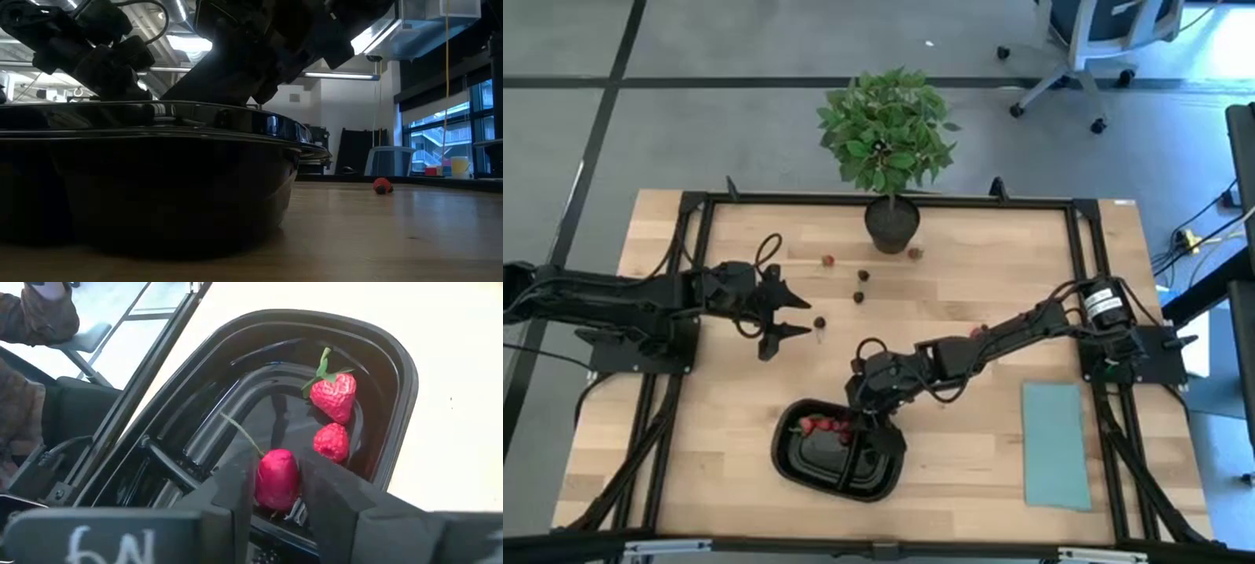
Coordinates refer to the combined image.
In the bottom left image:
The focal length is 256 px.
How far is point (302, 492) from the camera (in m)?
0.10
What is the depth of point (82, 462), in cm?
23.9
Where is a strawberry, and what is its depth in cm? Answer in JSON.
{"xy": [334, 395], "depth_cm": 18.0}
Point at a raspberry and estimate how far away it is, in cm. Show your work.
Pixel: (331, 441)
Edge pixels: (317, 431), (348, 450)
Size in pixels = √((348 − 317)² + (450 − 431)²) = 36 px
Actual size ≈ 2.4 cm
Depth = focal length × actual size ÷ size in pixels = 256 × 2.4 ÷ 36 = 17.1 cm
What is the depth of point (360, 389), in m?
0.18
